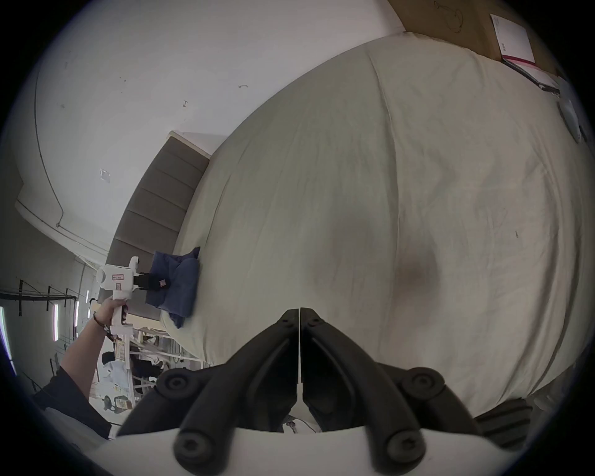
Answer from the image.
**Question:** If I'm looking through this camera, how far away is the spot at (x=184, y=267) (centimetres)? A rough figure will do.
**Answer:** 43

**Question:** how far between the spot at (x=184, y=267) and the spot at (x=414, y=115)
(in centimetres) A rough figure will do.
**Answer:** 62

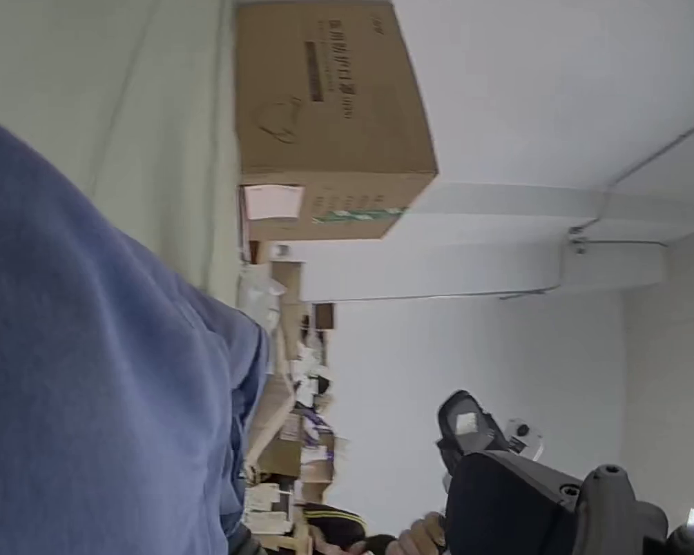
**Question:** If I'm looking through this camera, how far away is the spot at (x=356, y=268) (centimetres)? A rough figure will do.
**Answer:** 327

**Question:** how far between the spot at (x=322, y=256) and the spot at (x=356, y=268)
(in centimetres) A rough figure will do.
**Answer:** 30

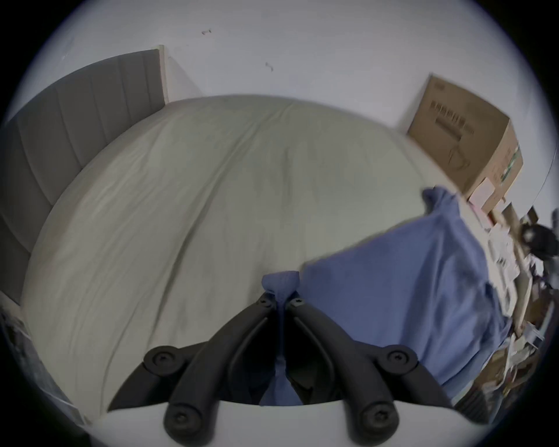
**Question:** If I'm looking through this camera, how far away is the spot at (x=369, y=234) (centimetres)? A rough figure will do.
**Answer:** 21

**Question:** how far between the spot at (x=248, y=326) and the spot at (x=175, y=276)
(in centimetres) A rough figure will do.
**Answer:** 12

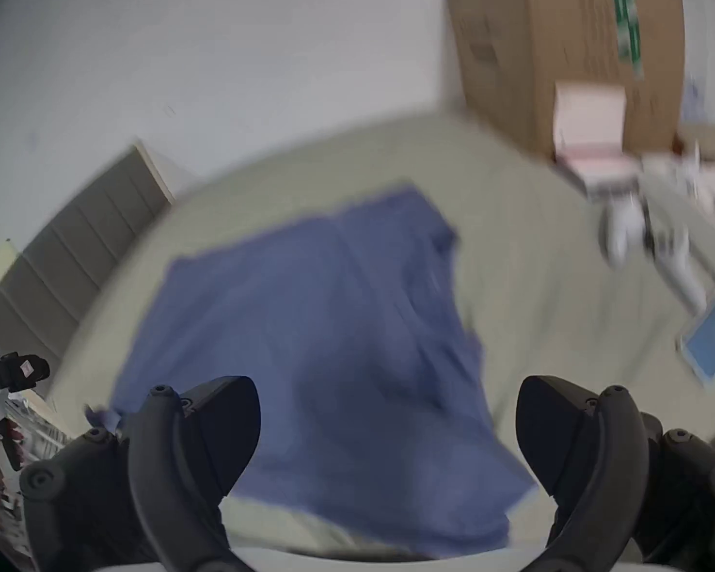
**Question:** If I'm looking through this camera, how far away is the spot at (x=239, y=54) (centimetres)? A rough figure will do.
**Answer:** 76

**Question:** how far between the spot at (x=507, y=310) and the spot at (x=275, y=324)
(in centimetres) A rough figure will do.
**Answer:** 31

